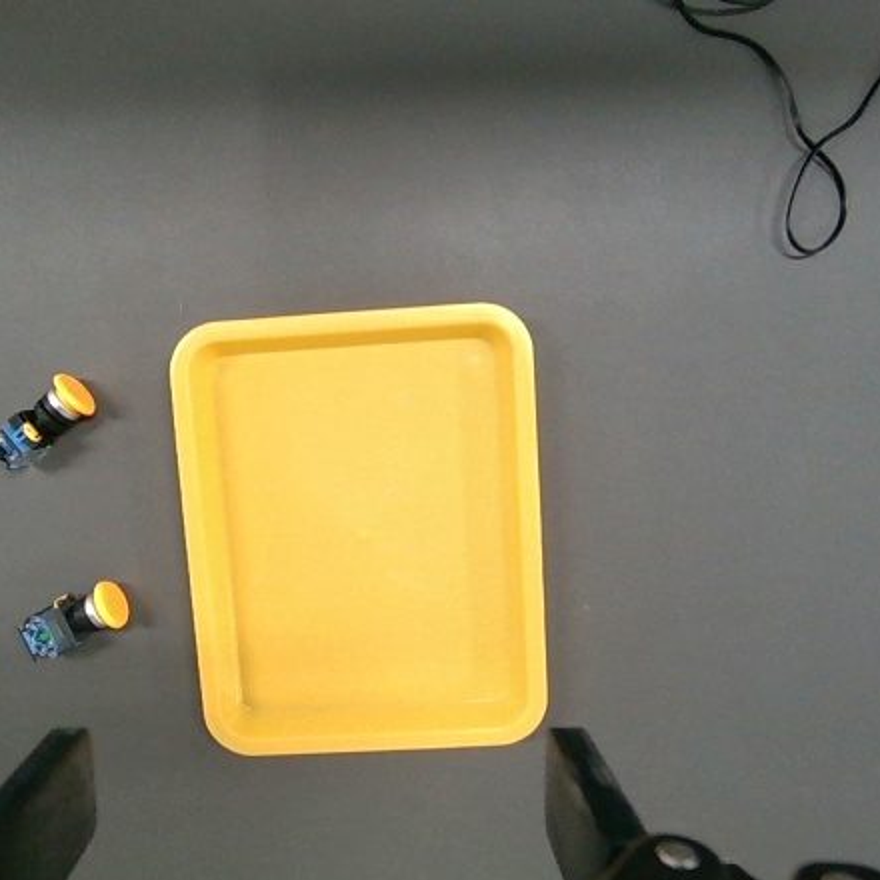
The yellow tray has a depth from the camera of 0.597 meters.
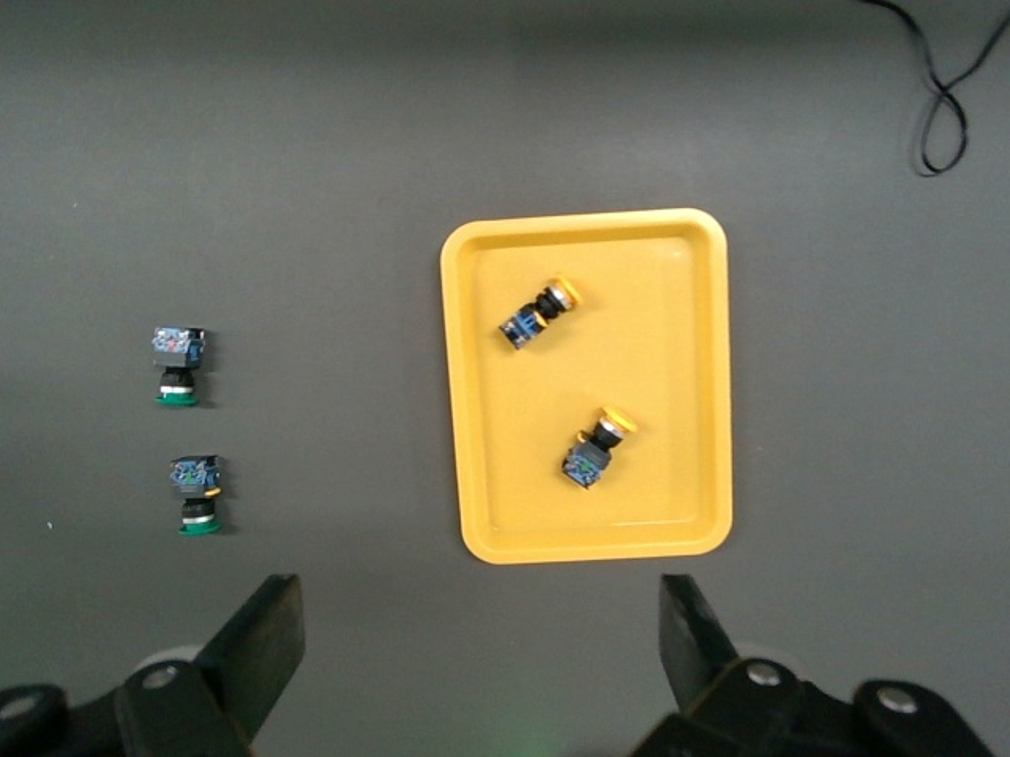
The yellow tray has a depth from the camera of 0.603 meters.
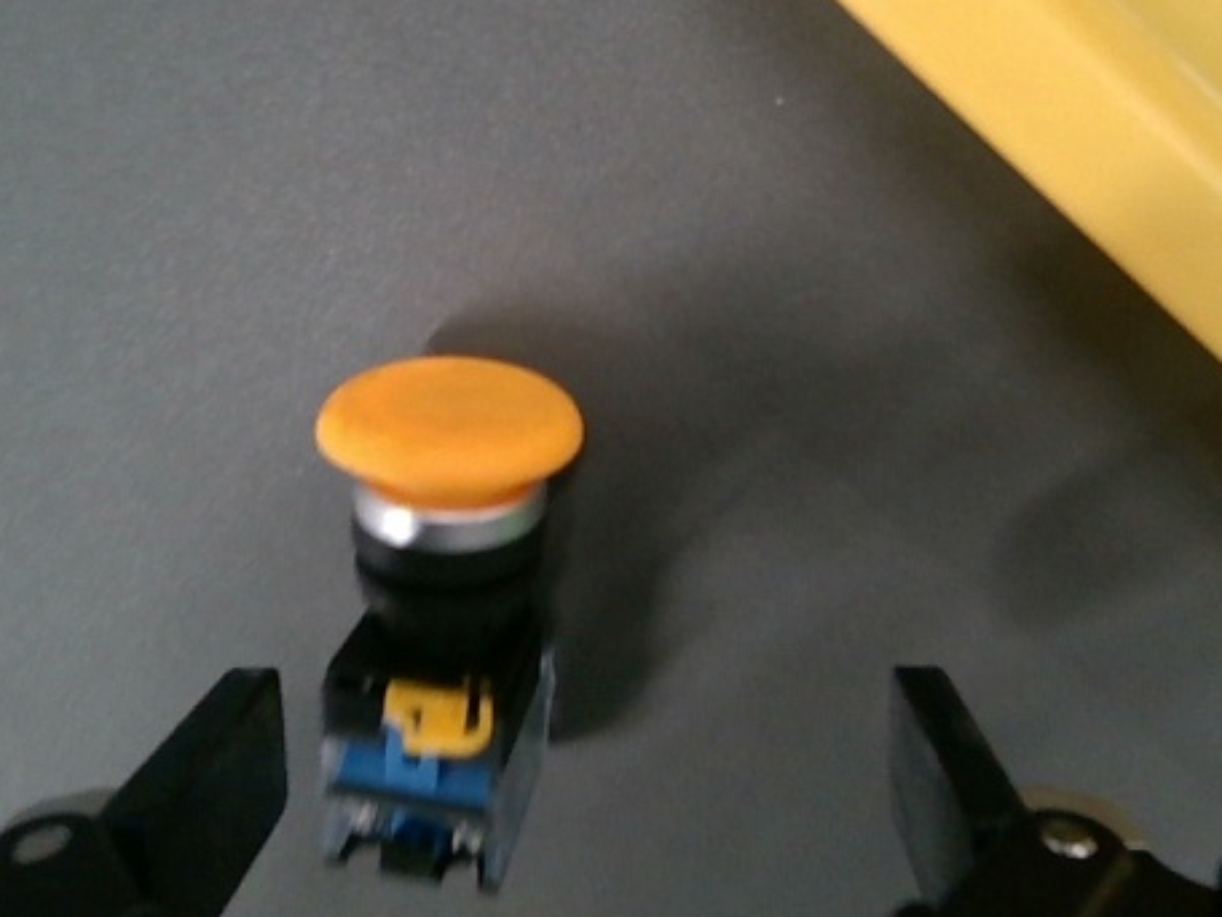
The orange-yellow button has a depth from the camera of 0.149 meters.
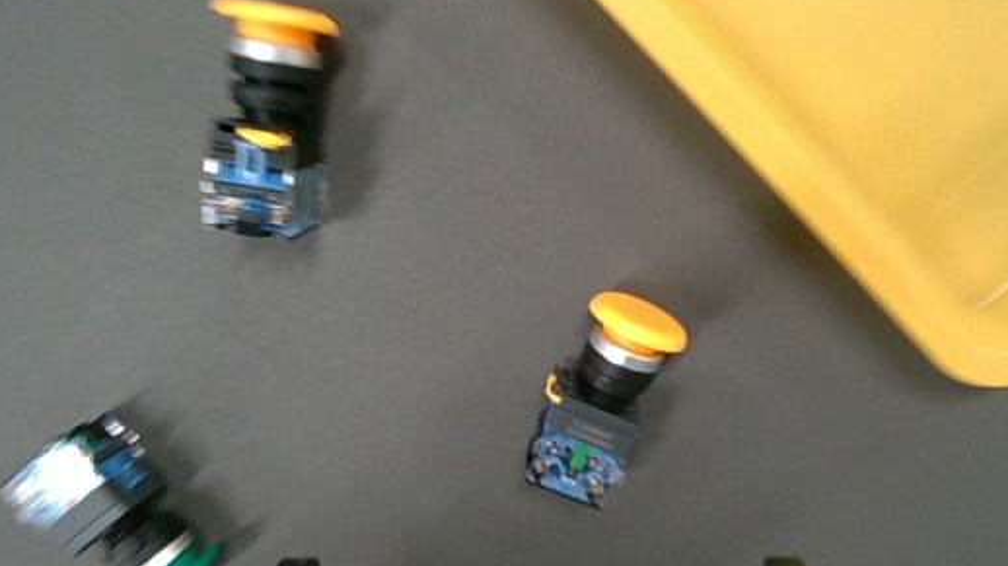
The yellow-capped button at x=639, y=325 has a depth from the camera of 0.273 meters.
